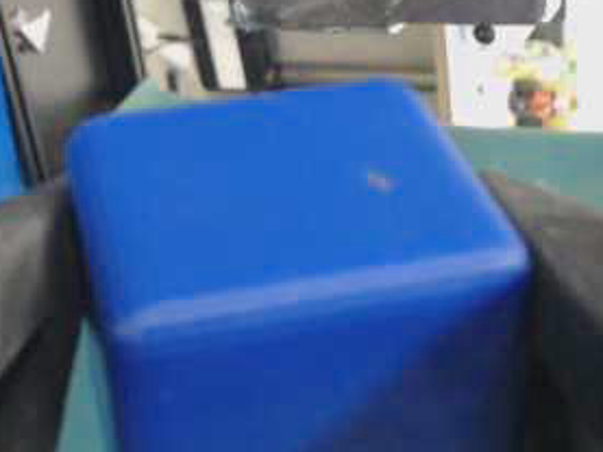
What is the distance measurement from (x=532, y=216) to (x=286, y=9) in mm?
162

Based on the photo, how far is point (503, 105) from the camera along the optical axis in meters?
2.29

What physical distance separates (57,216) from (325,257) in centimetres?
3.0

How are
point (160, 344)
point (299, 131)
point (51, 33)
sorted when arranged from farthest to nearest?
point (51, 33), point (299, 131), point (160, 344)

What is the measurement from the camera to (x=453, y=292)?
12.6 centimetres

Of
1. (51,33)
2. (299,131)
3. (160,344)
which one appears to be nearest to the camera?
(160,344)

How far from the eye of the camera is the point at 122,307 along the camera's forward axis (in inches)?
4.77

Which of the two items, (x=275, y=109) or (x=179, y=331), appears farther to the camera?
(x=275, y=109)

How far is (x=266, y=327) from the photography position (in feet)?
0.40

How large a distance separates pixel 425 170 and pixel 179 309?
31mm

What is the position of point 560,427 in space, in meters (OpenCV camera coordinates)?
(0.023, 0.018, 0.129)

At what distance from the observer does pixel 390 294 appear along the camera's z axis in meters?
0.12

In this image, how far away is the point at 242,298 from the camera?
0.401 ft

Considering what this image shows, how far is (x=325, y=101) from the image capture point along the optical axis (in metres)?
0.15

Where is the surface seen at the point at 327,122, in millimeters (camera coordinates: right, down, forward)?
(3, -11, 147)

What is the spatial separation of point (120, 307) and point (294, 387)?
0.02 m

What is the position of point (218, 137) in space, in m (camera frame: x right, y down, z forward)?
(-0.008, -0.009, 0.144)

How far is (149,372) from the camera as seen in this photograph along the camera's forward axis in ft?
0.40

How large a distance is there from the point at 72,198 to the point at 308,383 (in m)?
0.03

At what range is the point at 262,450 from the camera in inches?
5.10

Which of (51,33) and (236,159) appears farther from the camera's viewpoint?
(51,33)

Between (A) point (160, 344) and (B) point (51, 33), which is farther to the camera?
(B) point (51, 33)

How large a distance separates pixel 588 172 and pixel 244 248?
0.69 m
